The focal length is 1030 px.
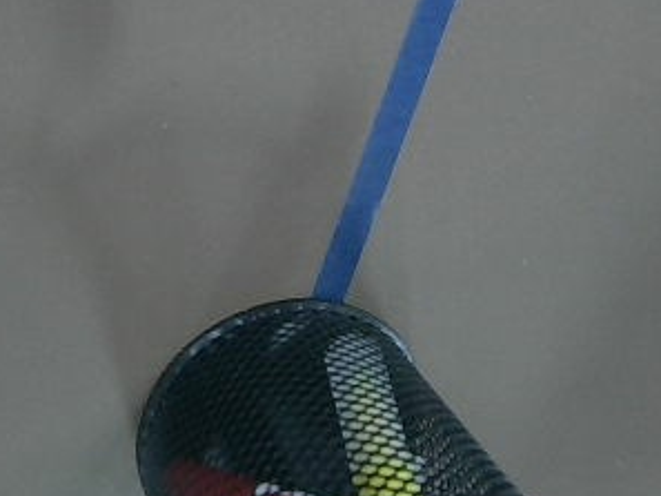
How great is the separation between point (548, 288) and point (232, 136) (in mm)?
108

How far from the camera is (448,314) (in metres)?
0.30

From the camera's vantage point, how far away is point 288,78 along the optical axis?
0.25 meters

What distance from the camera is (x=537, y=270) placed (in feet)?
0.98

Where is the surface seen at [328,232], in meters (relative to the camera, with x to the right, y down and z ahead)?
(-0.001, -0.004, 0.272)

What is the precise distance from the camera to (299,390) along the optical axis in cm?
25.2

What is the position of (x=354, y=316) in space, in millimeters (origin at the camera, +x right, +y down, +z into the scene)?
(6, 19, 281)

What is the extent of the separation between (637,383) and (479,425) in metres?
0.05

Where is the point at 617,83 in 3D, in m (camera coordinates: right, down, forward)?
(0.078, -0.045, 0.284)

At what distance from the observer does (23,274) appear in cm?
24.8

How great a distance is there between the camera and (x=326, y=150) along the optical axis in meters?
0.26

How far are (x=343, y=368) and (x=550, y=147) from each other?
85 millimetres

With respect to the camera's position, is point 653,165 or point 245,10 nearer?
point 245,10

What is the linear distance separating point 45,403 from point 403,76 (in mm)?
125

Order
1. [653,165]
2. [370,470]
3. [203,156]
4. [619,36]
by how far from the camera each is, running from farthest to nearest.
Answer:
[653,165] → [619,36] → [203,156] → [370,470]

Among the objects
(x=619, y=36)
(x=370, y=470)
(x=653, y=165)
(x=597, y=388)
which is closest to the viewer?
(x=370, y=470)

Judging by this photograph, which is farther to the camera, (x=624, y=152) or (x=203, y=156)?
(x=624, y=152)

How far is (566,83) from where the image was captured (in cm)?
27.9

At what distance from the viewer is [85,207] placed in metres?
0.25

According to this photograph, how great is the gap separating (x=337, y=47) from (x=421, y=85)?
0.03 meters

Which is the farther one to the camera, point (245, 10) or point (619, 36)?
point (619, 36)

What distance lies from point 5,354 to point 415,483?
0.11 m

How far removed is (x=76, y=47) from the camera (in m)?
0.23
